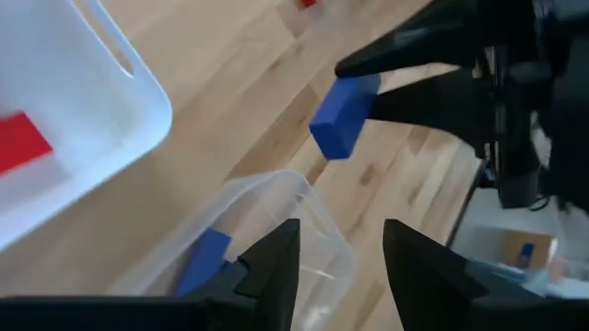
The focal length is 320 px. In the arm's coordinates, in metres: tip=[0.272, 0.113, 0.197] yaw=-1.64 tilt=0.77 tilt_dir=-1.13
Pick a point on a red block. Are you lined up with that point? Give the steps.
Red block: pixel (24, 145)
Where the gripper would land if lowered straight down: (169, 202)
Gap right in the image ≈ -0.093 m
Gap up in the image ≈ 0.043 m
Image right, in the arm's axes = (cos(yaw), sin(yaw)) = (cos(-1.64), sin(-1.64)) = (-0.069, -0.998)
Image up, in the arm's axes = (-sin(yaw), cos(yaw)) = (0.998, -0.069)
Move = gap right * image right + gap up * image up = -0.093 * (-0.069, -0.998) + 0.043 * (0.998, -0.069) = (0.049, 0.090) m
Target = tip + move = (0.272, 0.113) + (0.049, 0.090) = (0.321, 0.203) m
Length of the move = sqrt(0.049^2 + 0.090^2) = 0.102 m
Lined up (within 0.02 m)? 0.102 >= 0.02, so no
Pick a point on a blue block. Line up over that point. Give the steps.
Blue block: pixel (337, 124)
Where the gripper would land if lowered straight down: (169, 202)
Gap right in the image ≈ 0.032 m
Gap up in the image ≈ 0.047 m
Image right, in the arm's axes = (cos(yaw), sin(yaw)) = (cos(-1.64), sin(-1.64)) = (-0.069, -0.998)
Image up, in the arm's axes = (-sin(yaw), cos(yaw)) = (0.998, -0.069)
Move = gap right * image right + gap up * image up = 0.032 * (-0.069, -0.998) + 0.047 * (0.998, -0.069) = (0.045, -0.035) m
Target = tip + move = (0.272, 0.113) + (0.045, -0.035) = (0.317, 0.078) m
Length of the move = sqrt(0.045^2 + (-0.035)^2) = 0.057 m
Already lined up (within 0.02 m)? 0.057 >= 0.02, so no
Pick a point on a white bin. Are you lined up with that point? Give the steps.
White bin: pixel (96, 107)
Where the gripper would land if lowered straight down: (169, 202)
Gap right in the image ≈ -0.053 m
Gap up in the image ≈ 0.075 m
Image right, in the arm's axes = (cos(yaw), sin(yaw)) = (cos(-1.64), sin(-1.64)) = (-0.069, -0.998)
Image up, in the arm's axes = (-sin(yaw), cos(yaw)) = (0.998, -0.069)
Move = gap right * image right + gap up * image up = -0.053 * (-0.069, -0.998) + 0.075 * (0.998, -0.069) = (0.079, 0.048) m
Target = tip + move = (0.272, 0.113) + (0.079, 0.048) = (0.351, 0.161) m
Length of the move = sqrt(0.079^2 + 0.048^2) = 0.092 m
Lined up (within 0.02 m)? 0.092 >= 0.02, so no
